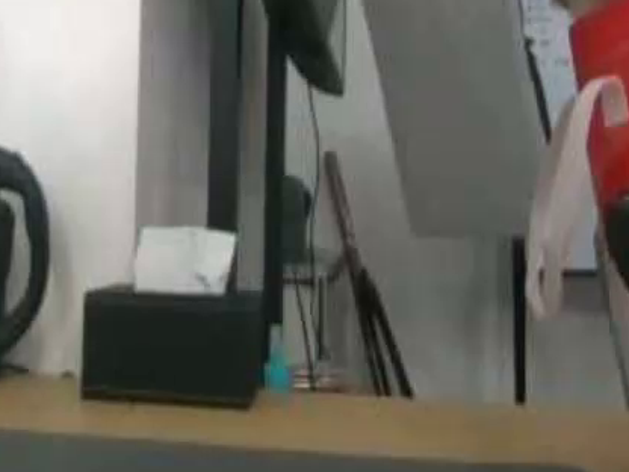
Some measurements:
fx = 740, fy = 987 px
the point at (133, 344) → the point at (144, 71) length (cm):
28.5
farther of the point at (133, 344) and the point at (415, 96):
point at (415, 96)
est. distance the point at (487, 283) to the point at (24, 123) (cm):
259.7
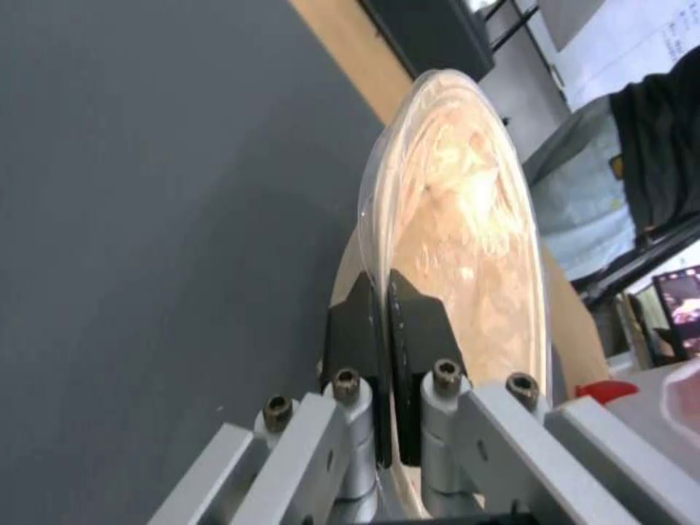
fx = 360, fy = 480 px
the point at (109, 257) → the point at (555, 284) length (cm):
74.4
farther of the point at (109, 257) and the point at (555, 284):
point at (555, 284)
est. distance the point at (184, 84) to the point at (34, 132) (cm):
7.8
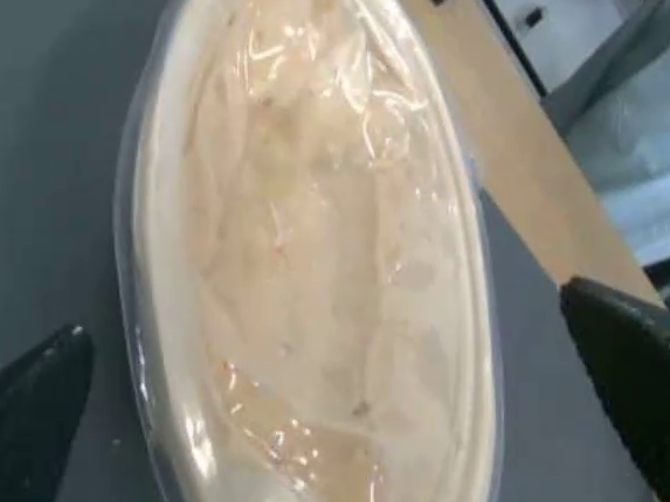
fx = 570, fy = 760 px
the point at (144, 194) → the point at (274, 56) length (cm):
9.8
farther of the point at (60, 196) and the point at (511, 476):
point at (511, 476)
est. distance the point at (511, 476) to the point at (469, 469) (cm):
16.5
